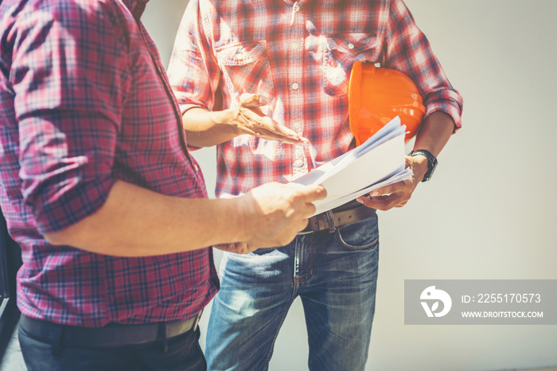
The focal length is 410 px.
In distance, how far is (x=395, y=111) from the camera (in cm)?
111

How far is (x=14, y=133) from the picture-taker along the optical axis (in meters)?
0.57

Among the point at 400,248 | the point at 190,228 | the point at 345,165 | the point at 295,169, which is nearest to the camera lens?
the point at 190,228

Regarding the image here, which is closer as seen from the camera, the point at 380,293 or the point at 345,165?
the point at 345,165

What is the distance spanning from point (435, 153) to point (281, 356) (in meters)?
1.19

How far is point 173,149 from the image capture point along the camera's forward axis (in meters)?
0.67

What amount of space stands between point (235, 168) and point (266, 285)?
34cm

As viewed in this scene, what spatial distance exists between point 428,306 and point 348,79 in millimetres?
1294

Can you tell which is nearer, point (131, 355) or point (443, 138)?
point (131, 355)

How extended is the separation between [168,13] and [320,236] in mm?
946

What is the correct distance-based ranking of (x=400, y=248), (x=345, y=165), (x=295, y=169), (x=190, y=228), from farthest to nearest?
(x=400, y=248) → (x=295, y=169) → (x=345, y=165) → (x=190, y=228)

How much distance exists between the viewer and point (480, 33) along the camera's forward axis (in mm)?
1713

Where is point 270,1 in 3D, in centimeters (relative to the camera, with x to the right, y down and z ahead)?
(-2, -50, 113)

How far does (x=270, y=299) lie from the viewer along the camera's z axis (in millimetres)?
1149

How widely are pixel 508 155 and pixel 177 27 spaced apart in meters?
1.50

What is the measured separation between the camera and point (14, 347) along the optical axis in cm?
158

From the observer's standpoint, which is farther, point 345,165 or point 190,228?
point 345,165

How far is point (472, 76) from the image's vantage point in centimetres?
175

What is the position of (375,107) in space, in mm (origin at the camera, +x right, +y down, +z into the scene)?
(255, -203, 1086)

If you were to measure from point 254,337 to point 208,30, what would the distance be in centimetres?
87

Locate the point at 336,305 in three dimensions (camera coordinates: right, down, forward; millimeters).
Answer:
(165, 339, 1172)

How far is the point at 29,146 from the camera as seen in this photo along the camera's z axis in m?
0.50

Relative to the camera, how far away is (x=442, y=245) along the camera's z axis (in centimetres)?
189
